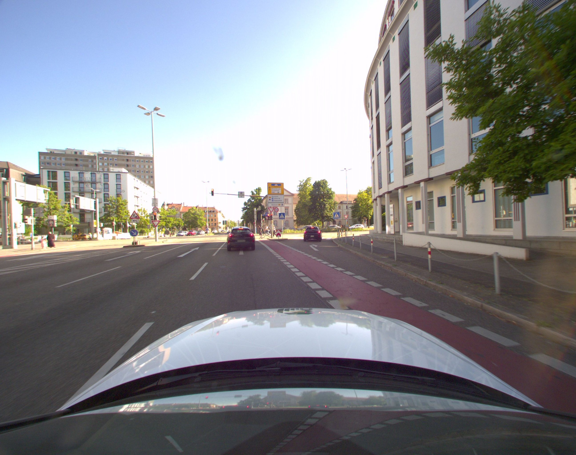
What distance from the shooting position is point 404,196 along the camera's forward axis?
18373 mm

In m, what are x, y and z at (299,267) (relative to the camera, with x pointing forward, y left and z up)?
(8.01, -0.26, -1.52)

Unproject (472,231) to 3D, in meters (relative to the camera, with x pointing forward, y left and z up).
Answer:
(12.28, -10.27, -0.30)

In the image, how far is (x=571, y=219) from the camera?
8.81 m

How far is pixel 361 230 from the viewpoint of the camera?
5013 cm

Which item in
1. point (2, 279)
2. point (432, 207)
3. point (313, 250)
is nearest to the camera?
point (2, 279)

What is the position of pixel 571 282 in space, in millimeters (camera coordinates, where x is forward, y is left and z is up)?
(4899, -6346, -1253)

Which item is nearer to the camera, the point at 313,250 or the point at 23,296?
the point at 23,296

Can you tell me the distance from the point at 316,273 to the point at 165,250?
12.0 metres

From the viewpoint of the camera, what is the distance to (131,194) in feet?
213

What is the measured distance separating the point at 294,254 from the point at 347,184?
138 ft

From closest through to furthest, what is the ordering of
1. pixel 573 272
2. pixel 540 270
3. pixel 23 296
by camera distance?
pixel 23 296 → pixel 573 272 → pixel 540 270

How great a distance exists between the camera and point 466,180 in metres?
6.43

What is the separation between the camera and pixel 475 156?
19.7ft

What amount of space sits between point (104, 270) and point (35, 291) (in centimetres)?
266

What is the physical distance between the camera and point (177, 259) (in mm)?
10456

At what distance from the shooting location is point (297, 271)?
291 inches

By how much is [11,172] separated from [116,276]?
7597 cm

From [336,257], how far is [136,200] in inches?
3088

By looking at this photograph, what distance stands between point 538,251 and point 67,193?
85132 millimetres

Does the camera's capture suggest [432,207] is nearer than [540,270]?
No

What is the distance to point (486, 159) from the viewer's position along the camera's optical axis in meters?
5.91

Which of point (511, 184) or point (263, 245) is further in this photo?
point (263, 245)
